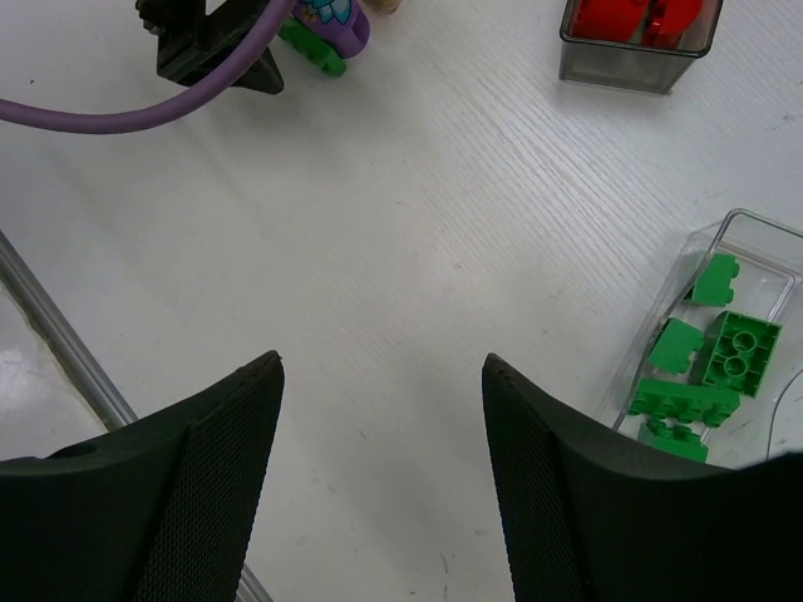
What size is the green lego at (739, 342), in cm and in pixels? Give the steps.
Actual size ≈ 4.8 cm
Edges: (723, 387), (749, 316)
Size in pixels = √((749 − 723)² + (387 − 316)²) = 76 px
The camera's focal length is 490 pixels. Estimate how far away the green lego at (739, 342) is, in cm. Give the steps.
Depth = focal length × actual size ÷ size in pixels = 490 × 4.8 ÷ 76 = 30.9 cm
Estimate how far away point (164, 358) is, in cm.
42.2
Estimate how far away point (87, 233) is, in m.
0.436
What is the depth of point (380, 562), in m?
0.385
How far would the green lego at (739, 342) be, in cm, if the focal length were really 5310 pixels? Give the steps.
Depth = focal length × actual size ÷ size in pixels = 5310 × 4.8 ÷ 76 = 335.4 cm
